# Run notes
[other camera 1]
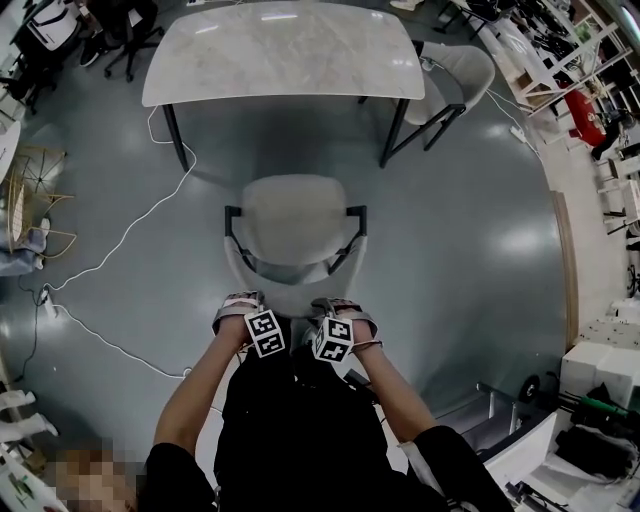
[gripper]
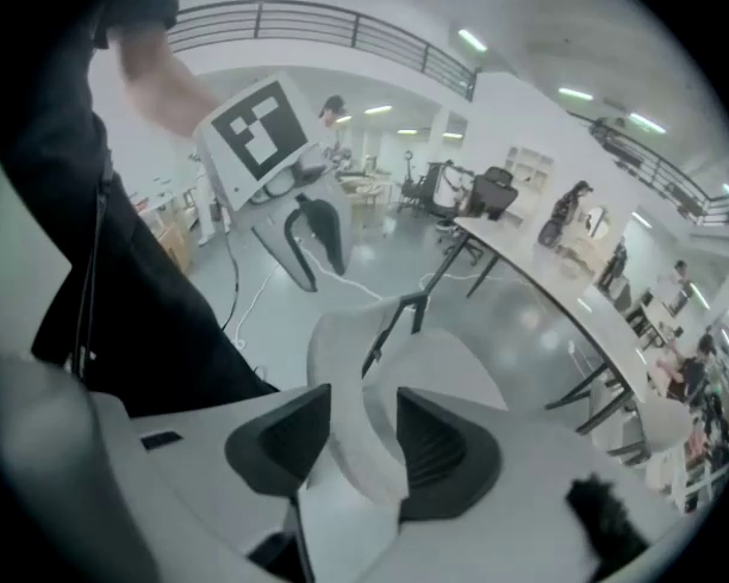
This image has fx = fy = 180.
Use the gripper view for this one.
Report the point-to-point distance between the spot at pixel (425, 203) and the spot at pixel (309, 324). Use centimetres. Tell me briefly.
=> Around 370 centimetres, point to point.
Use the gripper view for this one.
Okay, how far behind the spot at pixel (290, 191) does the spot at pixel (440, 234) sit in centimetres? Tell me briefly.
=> Roughly 266 centimetres farther from the camera.
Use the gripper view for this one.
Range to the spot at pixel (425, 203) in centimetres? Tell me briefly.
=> Around 363 centimetres.
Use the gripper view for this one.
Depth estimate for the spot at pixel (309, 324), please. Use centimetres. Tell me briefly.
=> It's about 120 centimetres away.
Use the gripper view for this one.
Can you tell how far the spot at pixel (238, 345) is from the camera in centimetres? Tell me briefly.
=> The spot at pixel (238, 345) sits about 100 centimetres away.
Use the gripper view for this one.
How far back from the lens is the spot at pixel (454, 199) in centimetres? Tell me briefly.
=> The depth is 338 centimetres.
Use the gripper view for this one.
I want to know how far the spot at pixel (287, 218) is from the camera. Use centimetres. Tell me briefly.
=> I'd say 16 centimetres.
